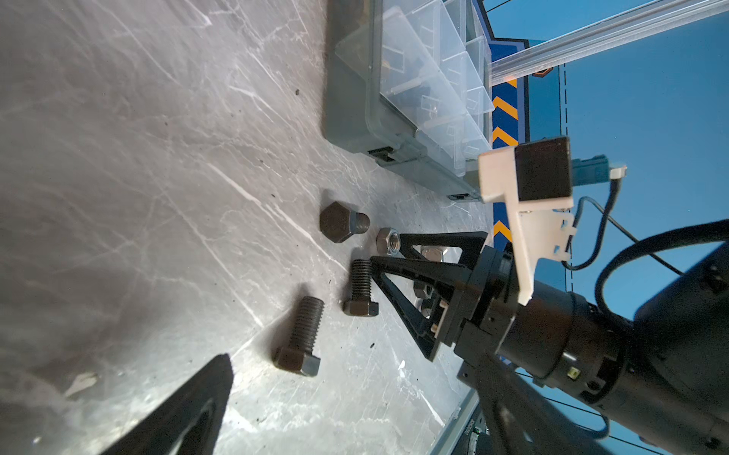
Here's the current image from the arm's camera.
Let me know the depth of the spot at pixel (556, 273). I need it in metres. Around 0.624 metres.
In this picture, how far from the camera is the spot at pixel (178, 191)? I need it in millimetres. It's 115 millimetres away.
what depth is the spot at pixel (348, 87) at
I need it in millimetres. Approximately 167 millimetres.
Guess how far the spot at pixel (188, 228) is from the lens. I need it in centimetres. That's 11.8 centimetres.
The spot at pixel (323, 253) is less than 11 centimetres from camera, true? no
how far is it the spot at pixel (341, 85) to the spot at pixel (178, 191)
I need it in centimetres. Around 11.7 centimetres, point to point.
